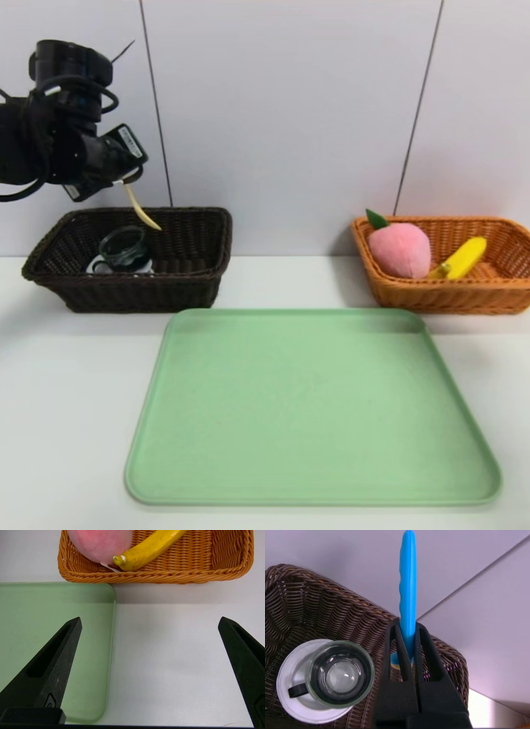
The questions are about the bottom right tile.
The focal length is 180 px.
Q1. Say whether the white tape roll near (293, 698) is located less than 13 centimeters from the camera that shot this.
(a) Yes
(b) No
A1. (b)

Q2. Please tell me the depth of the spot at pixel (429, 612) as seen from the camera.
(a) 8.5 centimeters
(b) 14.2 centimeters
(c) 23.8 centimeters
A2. (c)

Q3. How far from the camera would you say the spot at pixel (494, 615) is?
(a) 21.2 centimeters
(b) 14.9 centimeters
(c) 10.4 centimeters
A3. (a)

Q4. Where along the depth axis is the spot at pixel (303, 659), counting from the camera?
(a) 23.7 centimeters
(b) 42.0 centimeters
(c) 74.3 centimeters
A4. (a)

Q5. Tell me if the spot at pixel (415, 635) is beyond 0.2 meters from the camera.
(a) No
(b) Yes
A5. (a)

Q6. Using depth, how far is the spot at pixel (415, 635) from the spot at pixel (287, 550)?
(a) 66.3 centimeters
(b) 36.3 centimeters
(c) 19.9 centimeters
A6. (c)

